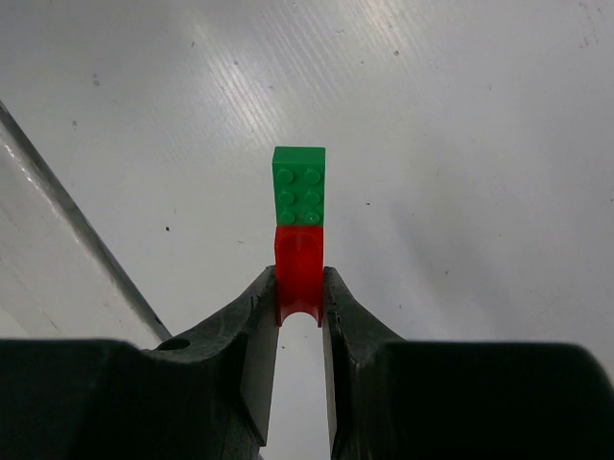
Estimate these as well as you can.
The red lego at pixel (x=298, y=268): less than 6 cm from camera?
nope
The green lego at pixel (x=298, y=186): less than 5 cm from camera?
nope
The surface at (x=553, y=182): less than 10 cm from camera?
nope
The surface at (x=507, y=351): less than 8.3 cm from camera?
yep
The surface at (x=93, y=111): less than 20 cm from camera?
nope
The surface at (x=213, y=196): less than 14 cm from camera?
nope
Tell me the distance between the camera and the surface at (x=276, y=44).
around 25.5 cm
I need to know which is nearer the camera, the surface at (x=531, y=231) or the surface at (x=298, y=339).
the surface at (x=298, y=339)
